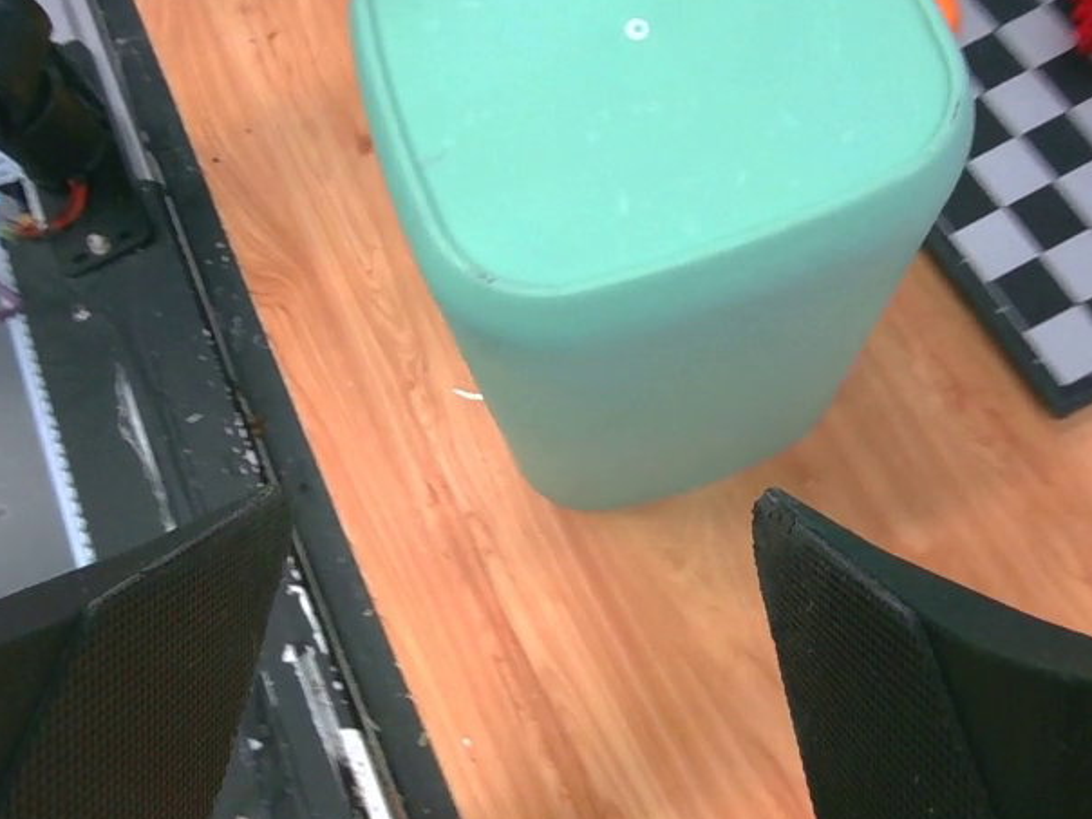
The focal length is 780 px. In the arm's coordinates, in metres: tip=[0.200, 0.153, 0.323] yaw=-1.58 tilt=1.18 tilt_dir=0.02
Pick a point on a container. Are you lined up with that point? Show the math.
Container: pixel (671, 145)
Where the gripper would land if it went straight down: (590, 603)
Error right in the picture: about 0.038 m
Error up in the picture: about 0.116 m
Picture right, in the arm's axes = (cos(yaw), sin(yaw)) = (cos(-1.58), sin(-1.58)) = (-0.009, -1.000)
Picture up, in the arm's axes = (-sin(yaw), cos(yaw)) = (1.000, -0.009)
Move = error right * picture right + error up * picture up = 0.038 * (-0.009, -1.000) + 0.116 * (1.000, -0.009) = (0.116, -0.039) m
Target = tip + move = (0.200, 0.153) + (0.116, -0.039) = (0.316, 0.114) m
Length of the move = sqrt(0.116^2 + (-0.039)^2) = 0.122 m
Lined up (within 0.02 m)? 0.122 >= 0.02, so no
